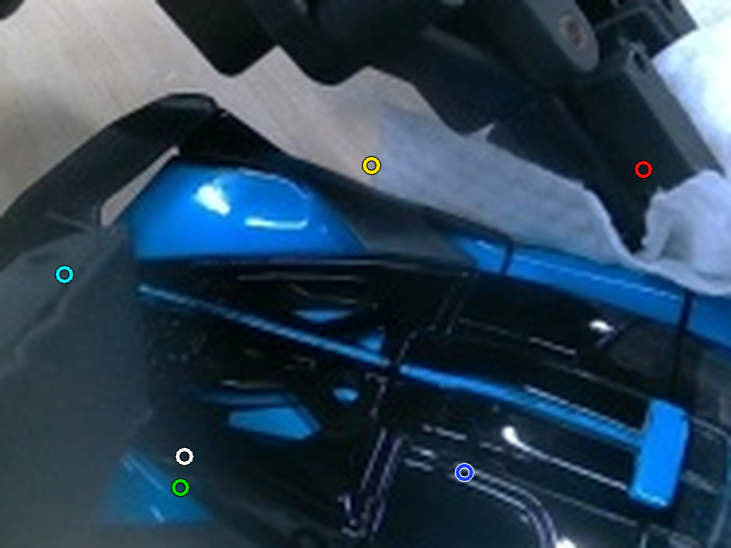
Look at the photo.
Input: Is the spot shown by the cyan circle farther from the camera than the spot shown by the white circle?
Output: No.
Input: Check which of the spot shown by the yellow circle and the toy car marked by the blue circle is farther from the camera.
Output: The spot shown by the yellow circle.
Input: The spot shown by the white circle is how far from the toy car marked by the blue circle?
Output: ~0.033 m.
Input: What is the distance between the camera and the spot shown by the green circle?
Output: ~0.097 m.
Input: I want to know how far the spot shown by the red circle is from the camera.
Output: ~0.105 m.
